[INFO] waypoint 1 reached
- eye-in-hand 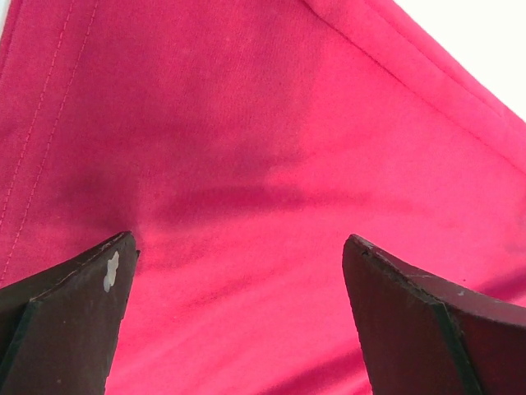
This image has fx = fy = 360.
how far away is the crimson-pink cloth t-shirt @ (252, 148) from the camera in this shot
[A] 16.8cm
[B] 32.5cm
[A] 16.8cm
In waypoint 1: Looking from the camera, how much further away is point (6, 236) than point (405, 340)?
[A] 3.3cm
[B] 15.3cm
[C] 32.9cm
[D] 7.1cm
[A] 3.3cm
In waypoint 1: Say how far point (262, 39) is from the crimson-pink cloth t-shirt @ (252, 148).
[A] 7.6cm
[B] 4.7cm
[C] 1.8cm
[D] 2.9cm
[B] 4.7cm
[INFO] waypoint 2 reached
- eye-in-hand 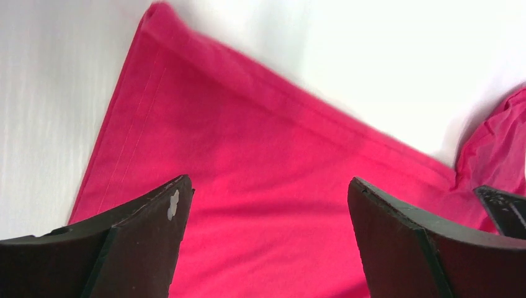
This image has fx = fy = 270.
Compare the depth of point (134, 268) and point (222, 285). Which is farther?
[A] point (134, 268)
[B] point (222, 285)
[B] point (222, 285)
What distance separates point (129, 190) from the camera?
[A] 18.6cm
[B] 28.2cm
[A] 18.6cm
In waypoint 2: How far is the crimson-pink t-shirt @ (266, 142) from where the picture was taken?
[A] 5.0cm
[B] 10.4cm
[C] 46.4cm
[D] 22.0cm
[D] 22.0cm
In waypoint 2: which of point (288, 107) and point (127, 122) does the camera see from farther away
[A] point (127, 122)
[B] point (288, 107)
[B] point (288, 107)
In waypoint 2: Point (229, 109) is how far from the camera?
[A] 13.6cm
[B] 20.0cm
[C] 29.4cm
[B] 20.0cm
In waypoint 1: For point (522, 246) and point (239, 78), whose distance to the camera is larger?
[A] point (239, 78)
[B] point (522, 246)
[B] point (522, 246)
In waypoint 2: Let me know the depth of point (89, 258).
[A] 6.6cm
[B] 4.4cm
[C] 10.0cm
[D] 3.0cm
[A] 6.6cm
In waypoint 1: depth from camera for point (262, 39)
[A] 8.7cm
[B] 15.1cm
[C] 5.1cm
[B] 15.1cm
